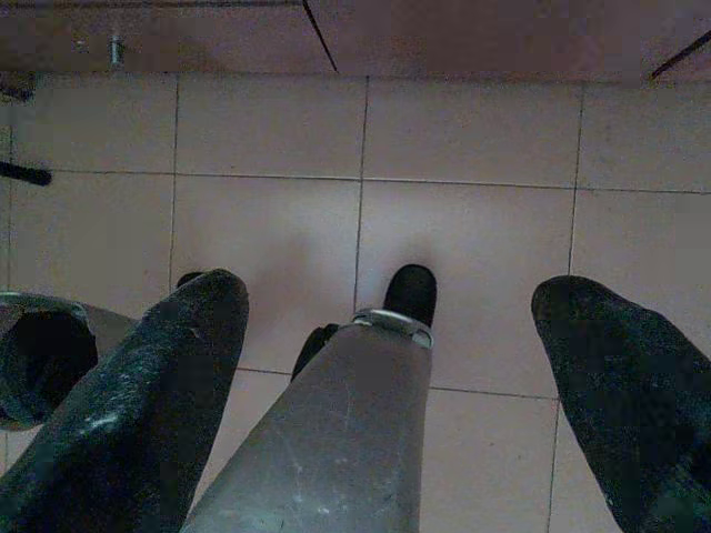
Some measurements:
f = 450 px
Which has the larger distance to the camera, the point at x=168, y=356 or the point at x=314, y=152?
Answer:
point at x=314, y=152
Need to know how much deeper the point at x=348, y=494 is than the point at x=194, y=451. [mm]
Answer:
57
What depth would a depth sensor at the camera report for the point at x=631, y=137? [mm]
Answer:
600
How far apart are the point at x=314, y=152 and the point at x=168, y=356 in real space, point to point? [mm]
Answer:
609
From the camera, how far is the point at x=524, y=239? [mm]
Answer:
627
The point at x=528, y=461 is less than 300 mm from camera, true?
Answer:
no
